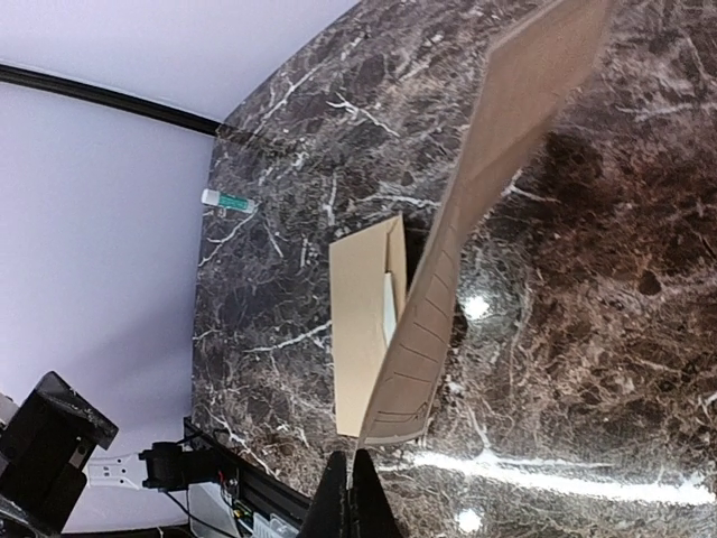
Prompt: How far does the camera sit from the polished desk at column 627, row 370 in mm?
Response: 202

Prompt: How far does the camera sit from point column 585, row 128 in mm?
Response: 242

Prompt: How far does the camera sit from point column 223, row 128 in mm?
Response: 838

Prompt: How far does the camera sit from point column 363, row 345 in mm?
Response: 388

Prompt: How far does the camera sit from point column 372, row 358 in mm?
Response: 374

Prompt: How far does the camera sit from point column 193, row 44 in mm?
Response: 612

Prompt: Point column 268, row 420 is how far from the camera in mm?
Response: 515

